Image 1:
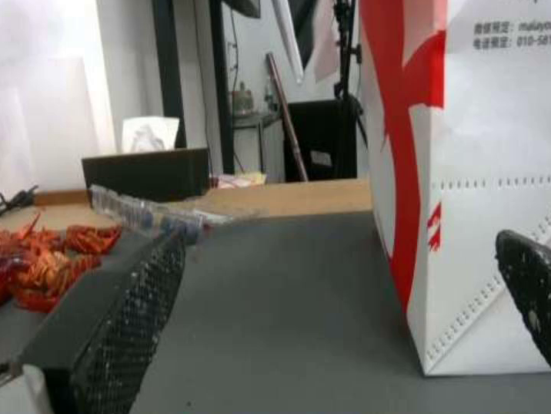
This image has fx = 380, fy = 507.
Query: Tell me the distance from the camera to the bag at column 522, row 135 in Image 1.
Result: 19.7 centimeters
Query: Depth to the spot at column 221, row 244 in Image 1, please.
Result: 51.7 centimeters
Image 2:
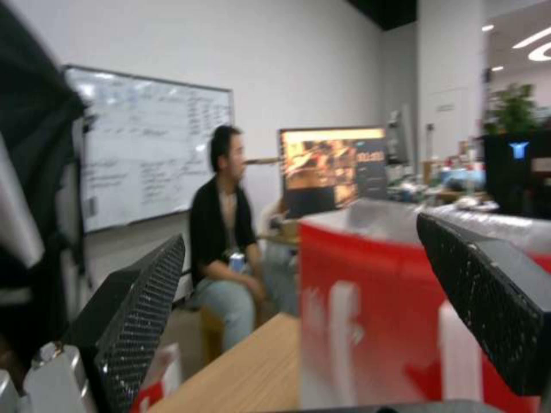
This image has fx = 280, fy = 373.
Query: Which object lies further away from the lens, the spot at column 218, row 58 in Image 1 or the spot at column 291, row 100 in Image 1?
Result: the spot at column 291, row 100 in Image 1
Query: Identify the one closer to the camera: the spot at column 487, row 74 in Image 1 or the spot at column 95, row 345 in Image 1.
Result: the spot at column 95, row 345 in Image 1
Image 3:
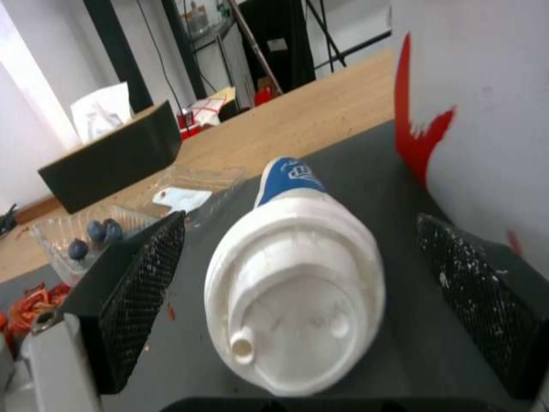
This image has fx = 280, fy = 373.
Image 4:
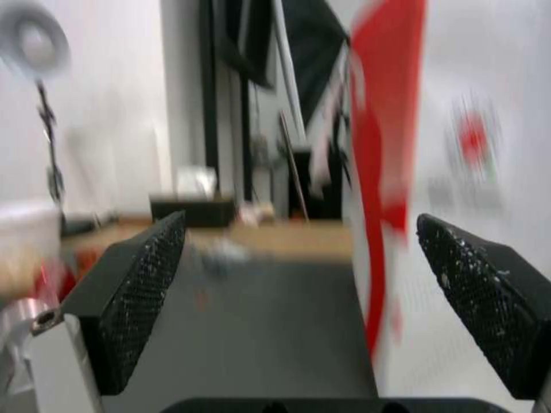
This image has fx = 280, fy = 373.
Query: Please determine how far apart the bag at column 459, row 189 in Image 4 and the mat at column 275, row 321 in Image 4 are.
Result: 28.1 centimeters
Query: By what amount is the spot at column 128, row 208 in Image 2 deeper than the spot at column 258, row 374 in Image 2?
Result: 160.2 centimeters
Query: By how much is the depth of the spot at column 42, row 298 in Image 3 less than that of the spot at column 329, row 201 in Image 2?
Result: 120.9 centimeters
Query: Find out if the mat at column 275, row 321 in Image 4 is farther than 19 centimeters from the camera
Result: yes
